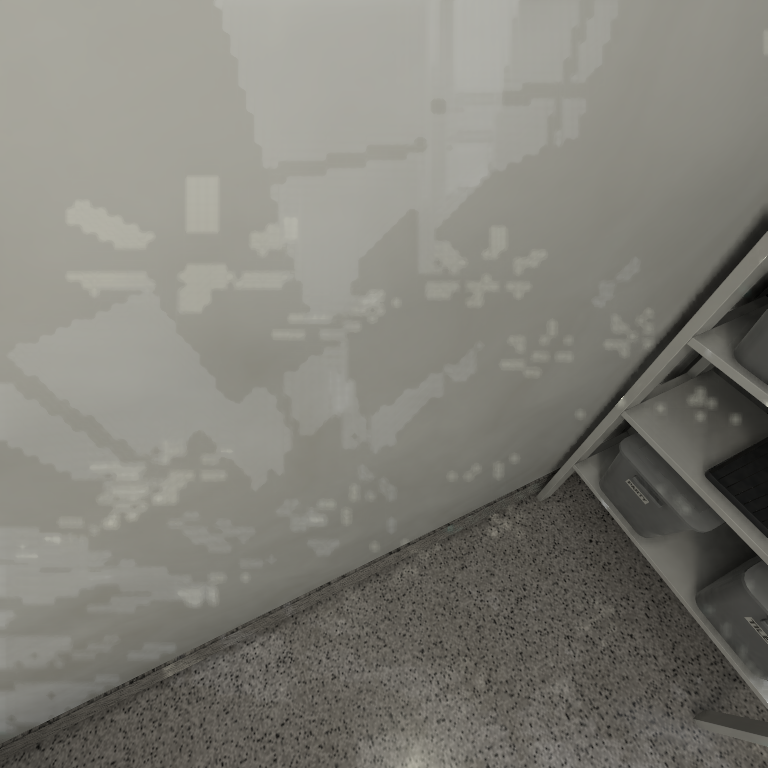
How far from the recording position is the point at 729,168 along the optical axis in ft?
2.282

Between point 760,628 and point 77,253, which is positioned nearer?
point 77,253

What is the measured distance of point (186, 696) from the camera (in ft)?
6.215

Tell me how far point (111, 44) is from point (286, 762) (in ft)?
8.280

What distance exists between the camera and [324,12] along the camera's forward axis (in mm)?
305

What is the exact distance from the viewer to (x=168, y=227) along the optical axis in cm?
37.6

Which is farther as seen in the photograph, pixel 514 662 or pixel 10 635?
pixel 514 662

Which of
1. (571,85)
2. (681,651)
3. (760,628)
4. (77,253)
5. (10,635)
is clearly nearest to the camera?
(77,253)

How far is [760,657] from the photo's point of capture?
1314 mm

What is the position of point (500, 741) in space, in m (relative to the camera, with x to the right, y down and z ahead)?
(0.553, 1.697, 1.744)

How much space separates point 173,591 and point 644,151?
1547 millimetres

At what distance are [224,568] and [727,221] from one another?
1634 mm

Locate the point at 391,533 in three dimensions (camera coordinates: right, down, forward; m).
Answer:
(0.035, 0.695, 1.708)

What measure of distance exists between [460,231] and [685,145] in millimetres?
419

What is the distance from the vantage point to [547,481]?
229.3cm

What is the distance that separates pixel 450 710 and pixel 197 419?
6.798ft

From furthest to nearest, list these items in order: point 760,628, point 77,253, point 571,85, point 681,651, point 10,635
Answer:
1. point 681,651
2. point 760,628
3. point 10,635
4. point 571,85
5. point 77,253

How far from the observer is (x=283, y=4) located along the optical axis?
0.292 meters

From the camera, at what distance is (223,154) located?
1.146ft

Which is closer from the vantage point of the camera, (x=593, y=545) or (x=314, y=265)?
(x=314, y=265)

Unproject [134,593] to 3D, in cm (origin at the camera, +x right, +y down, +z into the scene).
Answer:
(-68.9, 57.8, 101.4)

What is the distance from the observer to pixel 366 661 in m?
1.944

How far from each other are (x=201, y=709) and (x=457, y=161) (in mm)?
2591
